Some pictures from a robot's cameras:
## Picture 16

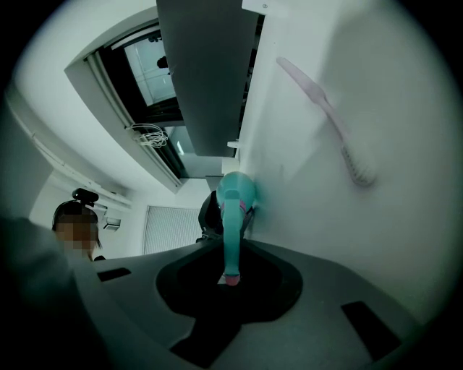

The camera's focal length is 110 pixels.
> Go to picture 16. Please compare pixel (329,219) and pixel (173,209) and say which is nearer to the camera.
pixel (329,219)
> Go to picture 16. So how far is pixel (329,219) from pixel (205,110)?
47.0 centimetres
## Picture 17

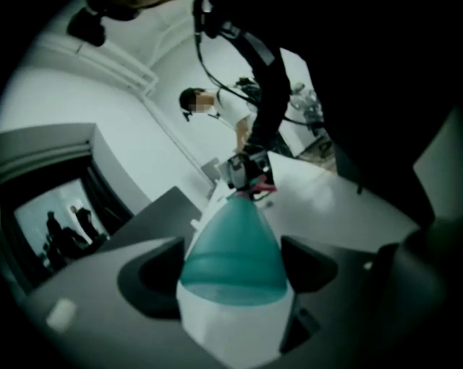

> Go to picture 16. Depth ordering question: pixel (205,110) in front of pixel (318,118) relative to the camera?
no
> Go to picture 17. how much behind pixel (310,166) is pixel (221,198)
35.9 centimetres
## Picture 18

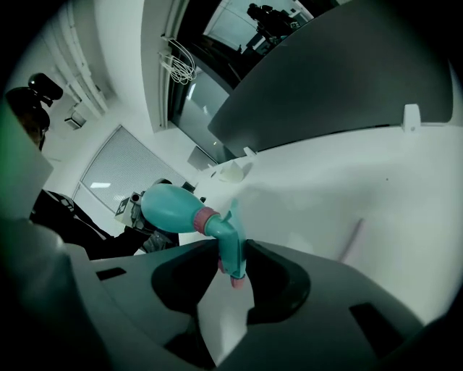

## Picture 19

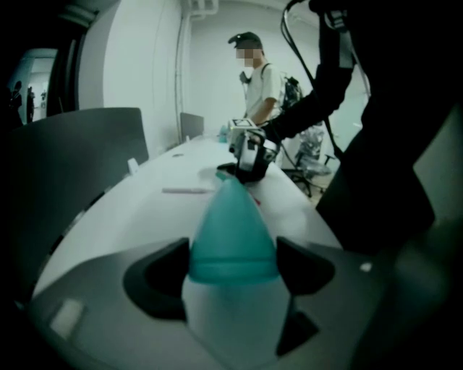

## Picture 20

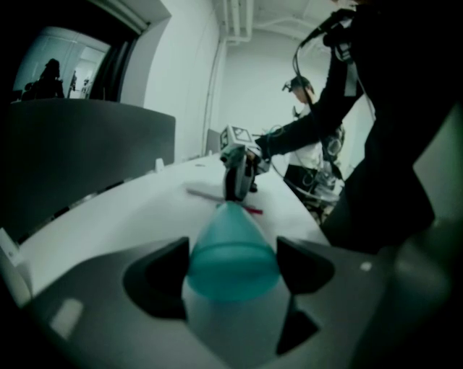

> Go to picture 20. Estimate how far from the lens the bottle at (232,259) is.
5.8 centimetres
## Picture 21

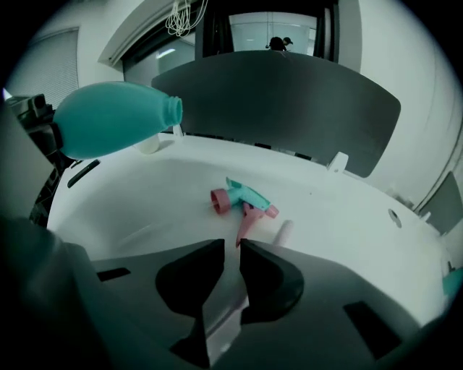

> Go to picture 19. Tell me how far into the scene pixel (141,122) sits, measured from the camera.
33.7 centimetres
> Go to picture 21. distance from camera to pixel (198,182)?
19.2 centimetres
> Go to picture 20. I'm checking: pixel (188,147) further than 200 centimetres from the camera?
no
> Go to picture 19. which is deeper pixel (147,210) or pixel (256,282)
pixel (147,210)
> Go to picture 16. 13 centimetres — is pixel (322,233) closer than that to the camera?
yes
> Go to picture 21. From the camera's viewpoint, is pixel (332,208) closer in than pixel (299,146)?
yes
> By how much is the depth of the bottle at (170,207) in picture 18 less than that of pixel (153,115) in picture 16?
63.6 centimetres
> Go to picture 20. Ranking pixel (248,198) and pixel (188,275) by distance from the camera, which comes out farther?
pixel (248,198)
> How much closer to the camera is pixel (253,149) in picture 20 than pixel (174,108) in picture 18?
103.8 centimetres
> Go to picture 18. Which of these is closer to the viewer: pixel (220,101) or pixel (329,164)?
pixel (329,164)
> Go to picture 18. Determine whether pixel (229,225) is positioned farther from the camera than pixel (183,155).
no
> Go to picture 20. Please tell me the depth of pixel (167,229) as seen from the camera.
16.7 centimetres
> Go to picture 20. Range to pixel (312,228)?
21.6 centimetres
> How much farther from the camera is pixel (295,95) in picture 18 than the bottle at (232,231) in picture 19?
10.8 centimetres
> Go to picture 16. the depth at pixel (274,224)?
14.9 centimetres
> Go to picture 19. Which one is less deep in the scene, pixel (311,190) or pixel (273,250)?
pixel (273,250)
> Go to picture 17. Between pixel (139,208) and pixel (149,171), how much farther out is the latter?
10.6 centimetres
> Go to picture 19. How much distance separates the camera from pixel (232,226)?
8.3 centimetres
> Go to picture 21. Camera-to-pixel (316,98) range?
16.1 centimetres
